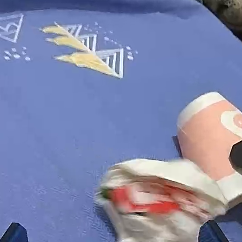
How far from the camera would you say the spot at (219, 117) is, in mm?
188 mm
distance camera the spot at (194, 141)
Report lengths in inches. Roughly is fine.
7 in
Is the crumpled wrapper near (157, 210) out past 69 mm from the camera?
yes
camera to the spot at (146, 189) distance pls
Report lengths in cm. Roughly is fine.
14 cm
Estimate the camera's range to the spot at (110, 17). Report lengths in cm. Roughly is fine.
42 cm
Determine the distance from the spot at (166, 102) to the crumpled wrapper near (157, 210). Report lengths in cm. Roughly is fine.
16 cm
